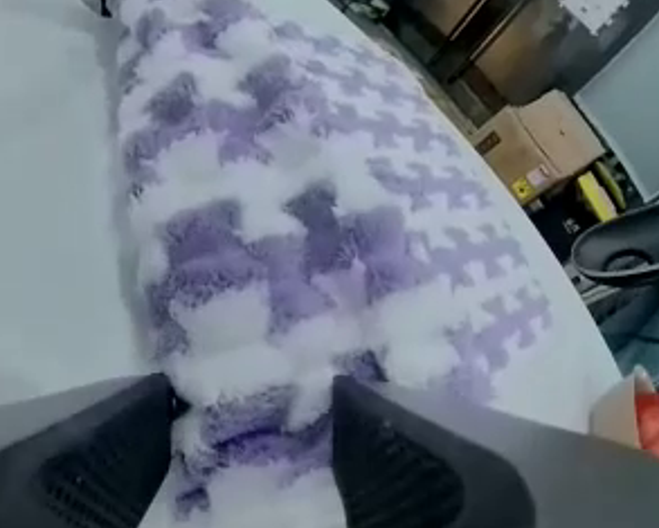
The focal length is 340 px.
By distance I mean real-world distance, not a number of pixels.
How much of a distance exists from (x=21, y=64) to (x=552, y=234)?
2.49m

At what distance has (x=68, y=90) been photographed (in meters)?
0.13

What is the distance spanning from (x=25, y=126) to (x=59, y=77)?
0.133 ft

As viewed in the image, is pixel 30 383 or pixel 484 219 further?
pixel 484 219

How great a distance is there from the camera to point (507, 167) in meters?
1.85

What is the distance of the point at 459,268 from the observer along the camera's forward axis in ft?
0.77

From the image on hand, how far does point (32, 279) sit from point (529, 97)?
3168mm

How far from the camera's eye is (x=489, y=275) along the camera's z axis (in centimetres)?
25.2

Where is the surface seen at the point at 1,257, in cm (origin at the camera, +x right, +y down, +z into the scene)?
(-11.9, 0.2, 9.0)

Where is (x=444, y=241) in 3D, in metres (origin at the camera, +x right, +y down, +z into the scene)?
(0.078, -0.014, 0.236)

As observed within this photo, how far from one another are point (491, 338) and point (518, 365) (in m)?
0.04

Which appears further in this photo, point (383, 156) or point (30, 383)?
point (383, 156)

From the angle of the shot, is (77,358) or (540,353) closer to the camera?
(77,358)

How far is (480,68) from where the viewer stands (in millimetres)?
2604

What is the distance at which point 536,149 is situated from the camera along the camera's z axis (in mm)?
1730

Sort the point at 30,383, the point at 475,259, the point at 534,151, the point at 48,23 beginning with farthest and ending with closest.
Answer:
the point at 534,151, the point at 475,259, the point at 48,23, the point at 30,383

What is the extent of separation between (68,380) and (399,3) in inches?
150.62

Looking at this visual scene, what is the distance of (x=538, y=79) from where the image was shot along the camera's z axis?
7.628 feet

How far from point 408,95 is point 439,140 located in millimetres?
57

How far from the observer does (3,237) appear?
0.09m

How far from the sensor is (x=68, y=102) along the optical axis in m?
0.12

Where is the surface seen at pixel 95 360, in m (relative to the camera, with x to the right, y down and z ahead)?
(-0.079, 0.037, 0.101)

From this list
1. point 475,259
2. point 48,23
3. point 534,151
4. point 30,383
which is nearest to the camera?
point 30,383
